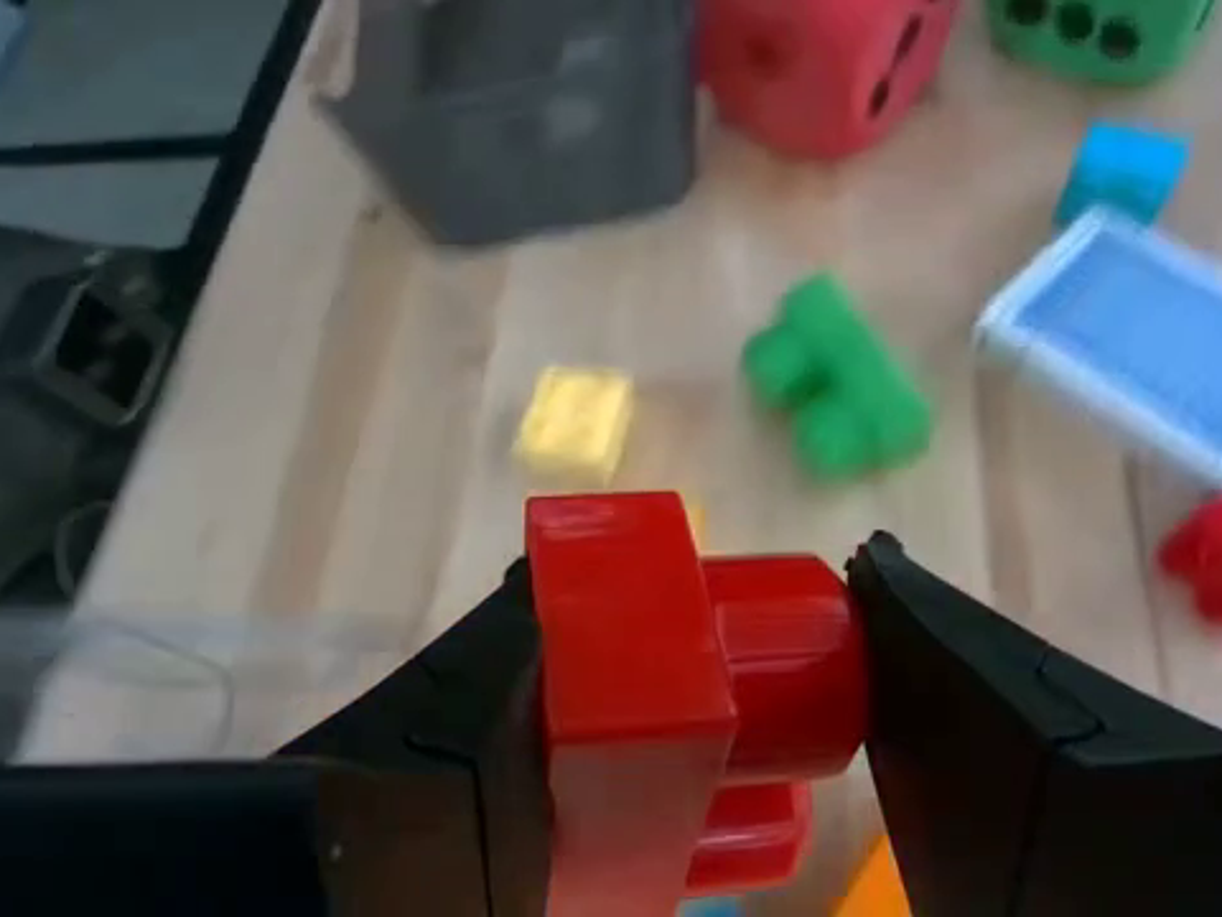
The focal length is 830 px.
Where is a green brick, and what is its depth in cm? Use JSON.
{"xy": [828, 378], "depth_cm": 26.5}
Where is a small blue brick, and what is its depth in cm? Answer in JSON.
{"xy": [1134, 156], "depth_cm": 27.8}
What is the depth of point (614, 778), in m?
0.08
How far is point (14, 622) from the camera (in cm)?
30.3
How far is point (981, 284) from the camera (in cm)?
30.2
